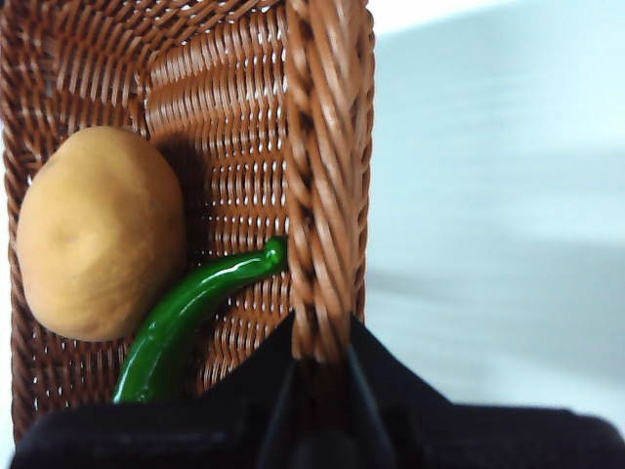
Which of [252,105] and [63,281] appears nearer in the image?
[63,281]

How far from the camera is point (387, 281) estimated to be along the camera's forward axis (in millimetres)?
293

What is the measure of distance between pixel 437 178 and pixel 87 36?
0.21 meters

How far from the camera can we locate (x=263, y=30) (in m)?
0.18

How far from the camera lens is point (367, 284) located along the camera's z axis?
0.30 meters

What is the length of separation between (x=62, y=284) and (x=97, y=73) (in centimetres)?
11.2

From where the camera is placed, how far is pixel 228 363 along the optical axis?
0.631ft

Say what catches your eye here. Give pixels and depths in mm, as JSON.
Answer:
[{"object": "dark green cucumber", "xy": [187, 312], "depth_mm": 171}, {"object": "tan potato", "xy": [99, 234], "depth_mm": 157}]

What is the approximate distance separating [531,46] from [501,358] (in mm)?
194

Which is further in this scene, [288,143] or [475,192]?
[475,192]

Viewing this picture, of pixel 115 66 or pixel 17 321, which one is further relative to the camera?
pixel 115 66

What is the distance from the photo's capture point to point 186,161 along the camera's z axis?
8.12 inches

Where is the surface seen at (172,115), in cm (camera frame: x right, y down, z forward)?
(-7.1, -5.6, 21.1)

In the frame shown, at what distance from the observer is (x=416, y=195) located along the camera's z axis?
0.30m

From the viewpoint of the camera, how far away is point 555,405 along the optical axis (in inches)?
8.89

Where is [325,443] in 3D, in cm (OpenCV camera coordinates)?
(0.1, 3.6, 7.6)

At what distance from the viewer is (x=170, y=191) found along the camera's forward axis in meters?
0.18

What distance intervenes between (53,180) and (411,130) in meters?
0.23
